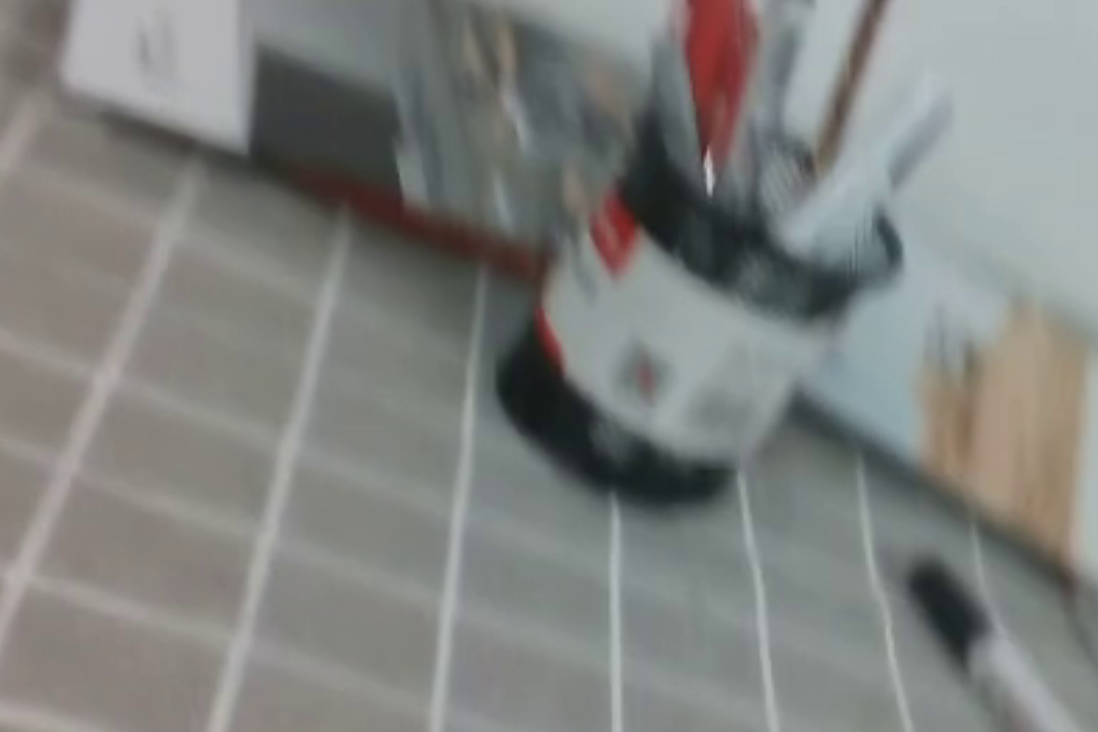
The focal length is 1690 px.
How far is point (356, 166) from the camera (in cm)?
54.5
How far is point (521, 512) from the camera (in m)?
0.478
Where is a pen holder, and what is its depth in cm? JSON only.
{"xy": [674, 336], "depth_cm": 48.0}
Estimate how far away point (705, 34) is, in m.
0.490
